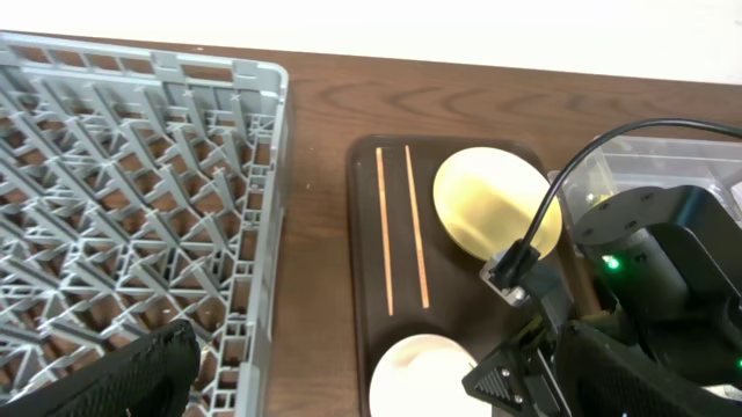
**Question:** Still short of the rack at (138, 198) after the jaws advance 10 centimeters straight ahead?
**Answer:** yep

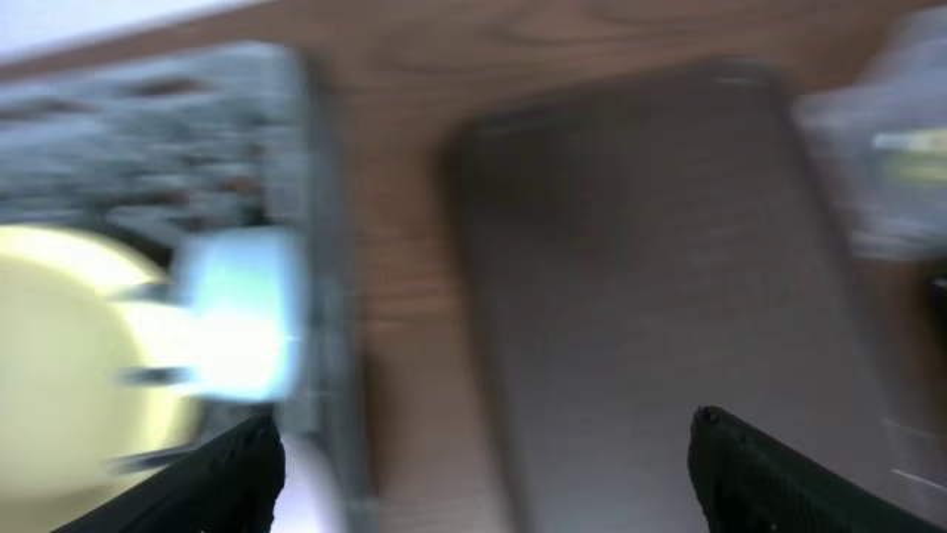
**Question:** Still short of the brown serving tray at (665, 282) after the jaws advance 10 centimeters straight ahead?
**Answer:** yep

